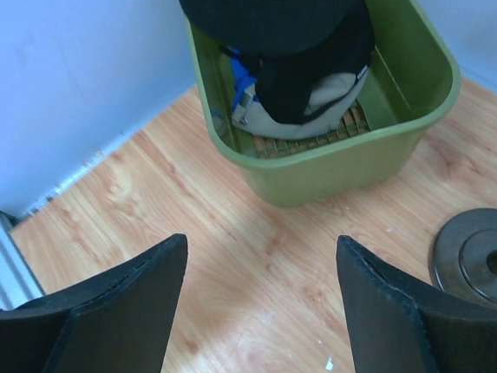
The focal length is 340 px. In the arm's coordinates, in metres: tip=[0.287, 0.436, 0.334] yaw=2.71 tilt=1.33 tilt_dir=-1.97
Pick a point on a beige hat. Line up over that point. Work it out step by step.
Beige hat: at (327, 93)
Where the gripper would land: (300, 324)
Error right in the picture ≈ 0.049 m
Error up in the picture ≈ 0.270 m
Picture right, in the arm's axes = (cos(yaw), sin(yaw)) = (cos(2.71), sin(2.71)) = (-0.908, 0.418)
Picture up, in the arm's axes = (-sin(yaw), cos(yaw)) = (-0.418, -0.908)
Move = error right × picture right + error up × picture up = 0.049 × (-0.908, 0.418) + 0.270 × (-0.418, -0.908) = (-0.157, -0.225) m
New position = tip + move = (0.287, 0.436) + (-0.157, -0.225) = (0.130, 0.211) m
Length of the move = √((-0.157)² + (-0.225)²) = 0.274 m
Lined up before moving (within 0.02 m)? 0.274 ≥ 0.02, so no
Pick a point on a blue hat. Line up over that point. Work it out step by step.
Blue hat: at (242, 86)
Where the gripper would land: (300, 324)
Error right in the picture ≈ -0.070 m
Error up in the picture ≈ 0.320 m
Picture right, in the arm's axes = (cos(yaw), sin(yaw)) = (cos(2.71), sin(2.71)) = (-0.908, 0.418)
Picture up, in the arm's axes = (-sin(yaw), cos(yaw)) = (-0.418, -0.908)
Move = error right × picture right + error up × picture up = -0.070 × (-0.908, 0.418) + 0.320 × (-0.418, -0.908) = (-0.070, -0.320) m
New position = tip + move = (0.287, 0.436) + (-0.070, -0.320) = (0.217, 0.116) m
Length of the move = √((-0.070)² + (-0.320)²) = 0.328 m
Lined up before moving (within 0.02 m)? 0.328 ≥ 0.02, so no
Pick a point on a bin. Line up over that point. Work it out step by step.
Bin: at (348, 164)
Where the gripper would land: (300, 324)
Error right in the picture ≈ 0.065 m
Error up in the picture ≈ 0.157 m
Picture right, in the arm's axes = (cos(yaw), sin(yaw)) = (cos(2.71), sin(2.71)) = (-0.908, 0.418)
Picture up, in the arm's axes = (-sin(yaw), cos(yaw)) = (-0.418, -0.908)
Move = error right × picture right + error up × picture up = 0.065 × (-0.908, 0.418) + 0.157 × (-0.418, -0.908) = (-0.125, -0.115) m
New position = tip + move = (0.287, 0.436) + (-0.125, -0.115) = (0.162, 0.321) m
Length of the move = √((-0.125)² + (-0.115)²) = 0.170 m
Lined up before moving (within 0.02 m)? 0.170 ≥ 0.02, so no
